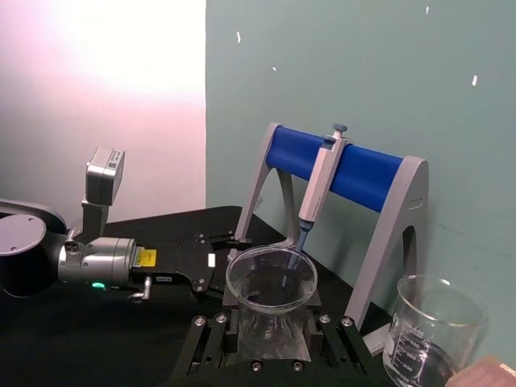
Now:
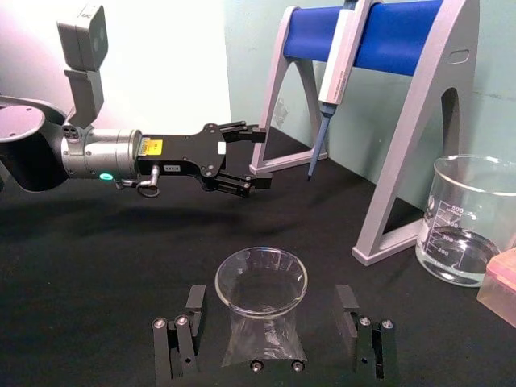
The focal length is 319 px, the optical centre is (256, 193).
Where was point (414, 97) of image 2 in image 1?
[380, 232]
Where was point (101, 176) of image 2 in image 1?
[93, 285]
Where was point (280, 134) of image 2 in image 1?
[256, 219]
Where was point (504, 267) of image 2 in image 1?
out of view
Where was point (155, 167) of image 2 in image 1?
[148, 278]
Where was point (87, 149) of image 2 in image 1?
[84, 261]
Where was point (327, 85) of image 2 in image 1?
[307, 205]
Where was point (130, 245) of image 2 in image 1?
[109, 347]
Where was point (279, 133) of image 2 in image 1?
[255, 218]
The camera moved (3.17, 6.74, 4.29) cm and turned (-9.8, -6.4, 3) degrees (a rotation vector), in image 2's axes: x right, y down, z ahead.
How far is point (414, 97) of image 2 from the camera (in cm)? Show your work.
Same point in image 1: (380, 232)
Lens distortion: small
Without the rotation = (380, 232) rotated by (9.8, 6.4, -3) degrees = (423, 170)
Disparity in y = 170 − 97 = 73 px
Pixels from centre = 170 − 193 = -23 px
Depth = (focal length × move down − pixels from centre × move ahead) / disparity = (319 × 6.74 − (-23) × 4.29) / 73 = (2150.06 − (-98.67)) / 73 = 2248.73 / 73 = 30.8 cm
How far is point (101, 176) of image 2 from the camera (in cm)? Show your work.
Same point in image 1: (93, 285)
Lens distortion: small
Without the rotation = (93, 285) rotated by (9.8, 6.4, -3) degrees = (144, 232)
Disparity in y = 232 − 176 = 56 px
Pixels from centre = 232 − 193 = 39 px
Depth = (focal length × move down − pixels from centre × move ahead) / disparity = (319 × 6.74 − 39 × 4.29) / 56 = (2150.06 − 167.31) / 56 = 1982.75 / 56 = 35.4 cm
